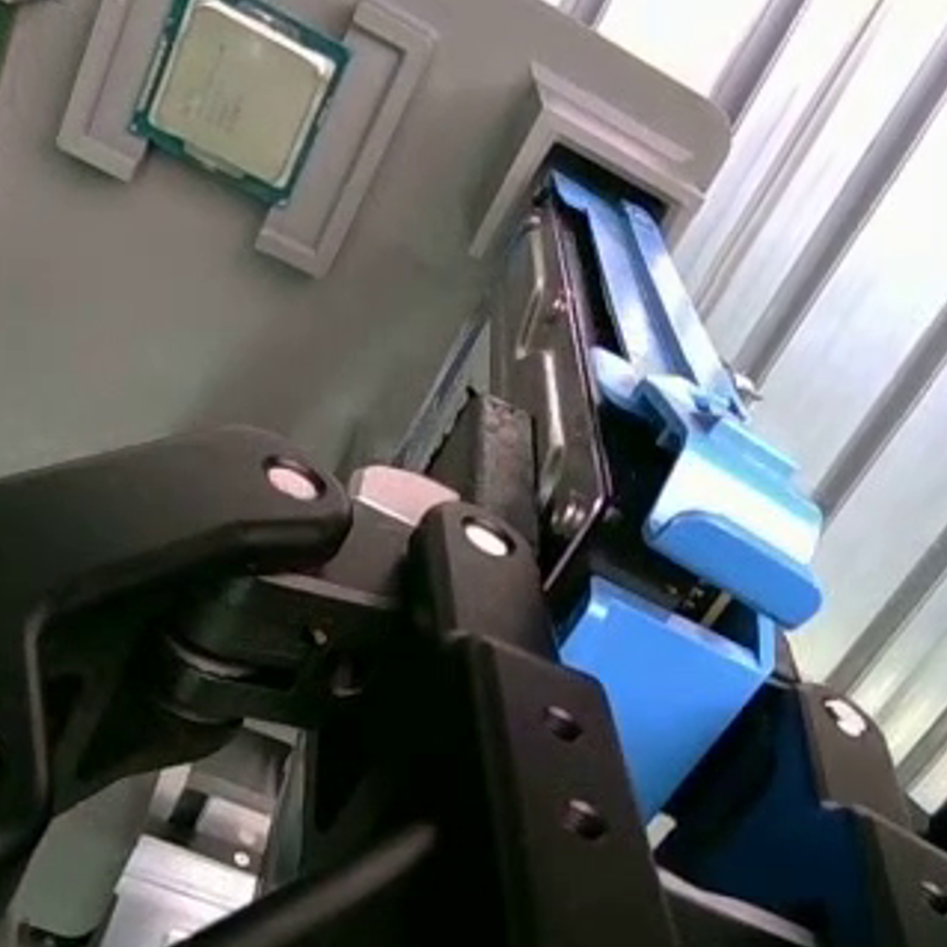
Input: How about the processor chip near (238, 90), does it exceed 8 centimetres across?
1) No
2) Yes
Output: 1) No
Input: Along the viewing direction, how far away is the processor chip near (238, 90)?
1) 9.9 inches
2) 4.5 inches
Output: 1) 9.9 inches
